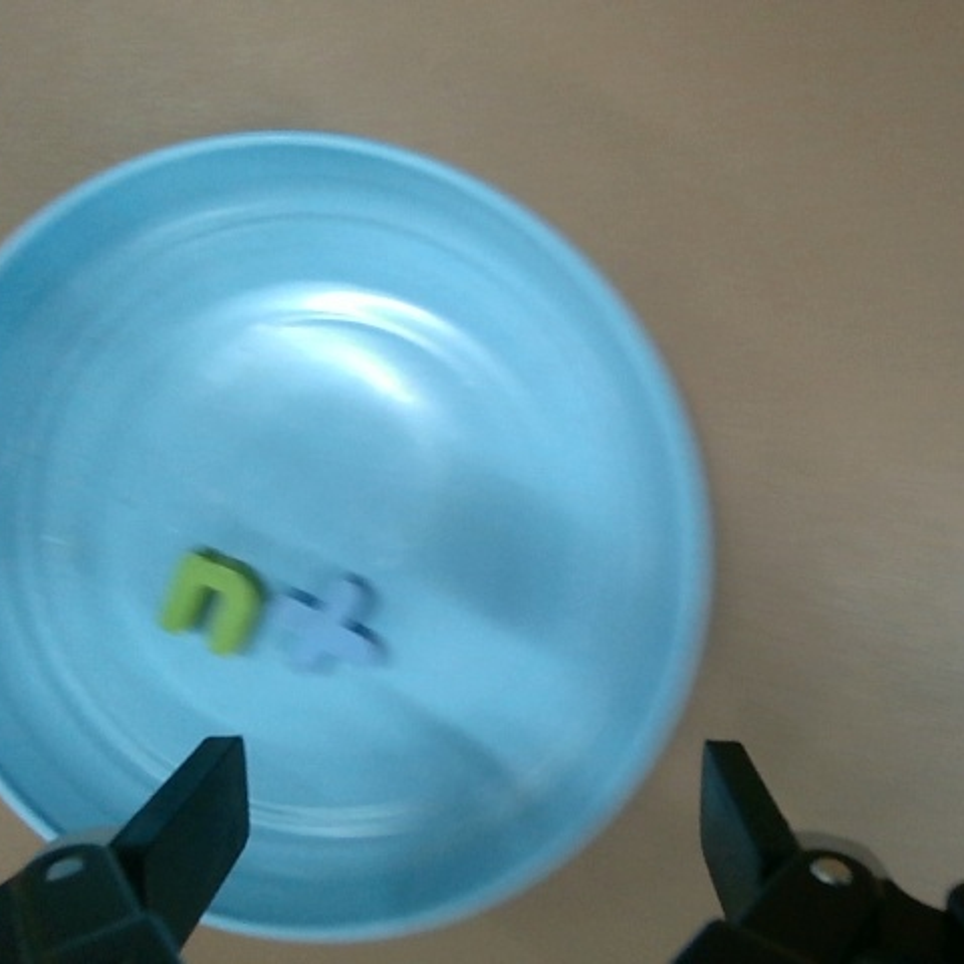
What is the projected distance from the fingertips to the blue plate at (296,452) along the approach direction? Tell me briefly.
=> Roughly 4.8 centimetres.
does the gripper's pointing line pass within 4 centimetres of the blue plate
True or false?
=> False
